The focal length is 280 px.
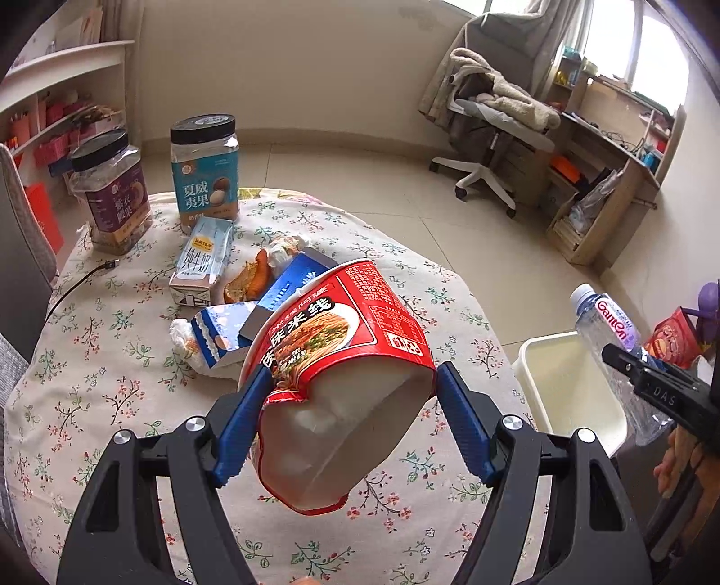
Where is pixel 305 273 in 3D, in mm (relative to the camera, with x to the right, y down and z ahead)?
(-48, -24, 268)

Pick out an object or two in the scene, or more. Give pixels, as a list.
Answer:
- table (113, 405)

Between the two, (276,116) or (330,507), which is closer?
(330,507)

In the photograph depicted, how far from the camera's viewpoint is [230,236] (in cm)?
32.1

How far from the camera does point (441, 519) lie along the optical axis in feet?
0.573

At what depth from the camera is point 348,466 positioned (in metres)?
0.100

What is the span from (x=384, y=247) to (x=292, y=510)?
37.7 centimetres

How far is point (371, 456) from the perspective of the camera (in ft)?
0.347

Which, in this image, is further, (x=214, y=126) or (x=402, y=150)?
(x=402, y=150)

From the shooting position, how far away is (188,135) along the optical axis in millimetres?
251

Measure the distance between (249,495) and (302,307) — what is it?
0.170 m

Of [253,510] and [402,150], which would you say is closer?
[253,510]

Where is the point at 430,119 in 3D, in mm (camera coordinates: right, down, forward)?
(432, -1010, 1295)

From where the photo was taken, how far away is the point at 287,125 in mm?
1291

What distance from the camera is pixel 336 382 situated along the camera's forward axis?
0.302 feet

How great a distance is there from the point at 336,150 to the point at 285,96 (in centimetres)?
43.3

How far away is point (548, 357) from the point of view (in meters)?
0.370

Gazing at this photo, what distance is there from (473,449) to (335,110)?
5.344 feet
